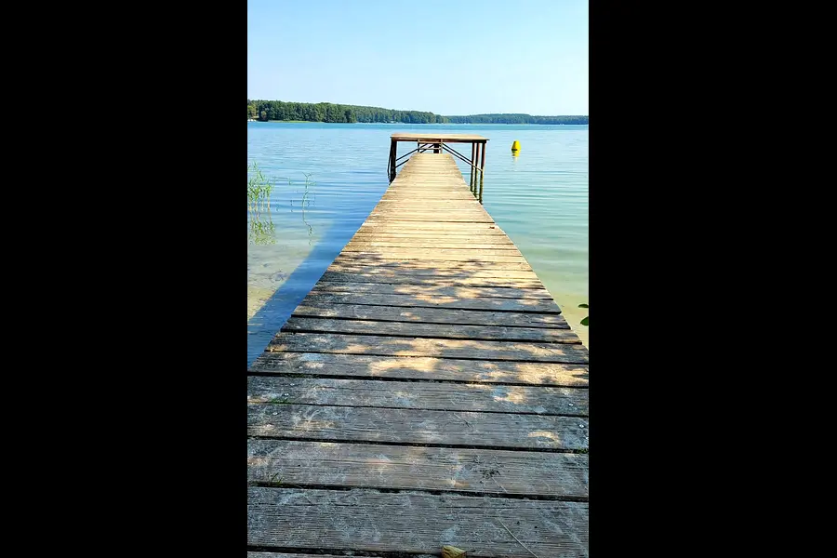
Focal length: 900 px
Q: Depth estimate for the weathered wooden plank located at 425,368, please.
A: Around 394 centimeters.
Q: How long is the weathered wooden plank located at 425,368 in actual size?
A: It's 145 centimeters long.
